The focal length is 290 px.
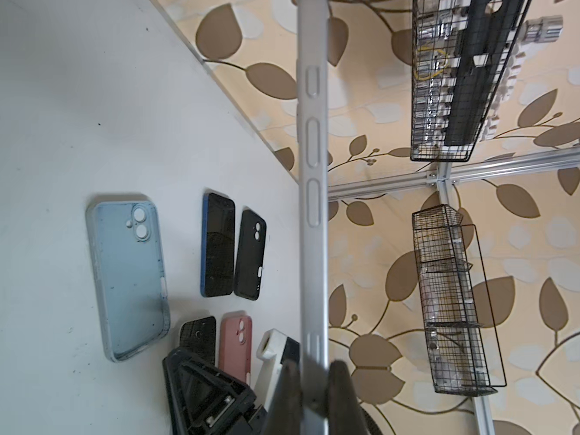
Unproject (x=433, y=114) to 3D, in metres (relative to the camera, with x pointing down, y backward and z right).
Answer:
(-0.129, -0.368, 0.192)

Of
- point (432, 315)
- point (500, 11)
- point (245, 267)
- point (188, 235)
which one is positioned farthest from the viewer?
point (432, 315)

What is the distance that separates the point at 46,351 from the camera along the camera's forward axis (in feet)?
0.841

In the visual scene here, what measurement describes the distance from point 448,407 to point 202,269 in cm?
63.9

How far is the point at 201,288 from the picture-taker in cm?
42.8

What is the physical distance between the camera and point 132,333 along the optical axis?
1.068 ft

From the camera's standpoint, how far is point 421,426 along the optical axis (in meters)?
0.656

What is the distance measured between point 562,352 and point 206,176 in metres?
0.813

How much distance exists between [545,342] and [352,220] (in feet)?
1.773

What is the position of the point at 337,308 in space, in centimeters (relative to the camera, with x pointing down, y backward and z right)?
(24.3, -82.4, 13.8)

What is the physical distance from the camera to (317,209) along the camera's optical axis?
84 millimetres

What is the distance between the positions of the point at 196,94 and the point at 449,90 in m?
0.366

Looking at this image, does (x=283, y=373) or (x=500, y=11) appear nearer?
(x=283, y=373)

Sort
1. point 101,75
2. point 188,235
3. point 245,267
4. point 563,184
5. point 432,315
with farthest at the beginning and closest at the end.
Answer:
point 563,184
point 432,315
point 245,267
point 188,235
point 101,75

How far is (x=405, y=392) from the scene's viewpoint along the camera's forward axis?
69.2cm

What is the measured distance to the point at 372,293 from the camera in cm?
79.9

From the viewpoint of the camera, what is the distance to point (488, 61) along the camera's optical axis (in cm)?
29.5

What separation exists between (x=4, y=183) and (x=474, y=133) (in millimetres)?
513

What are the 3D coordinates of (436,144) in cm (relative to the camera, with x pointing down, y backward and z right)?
(-10.5, -42.5, 22.6)

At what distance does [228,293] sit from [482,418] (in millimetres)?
598

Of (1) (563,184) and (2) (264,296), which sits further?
(1) (563,184)

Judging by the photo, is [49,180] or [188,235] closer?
[49,180]

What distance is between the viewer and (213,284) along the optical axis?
446mm
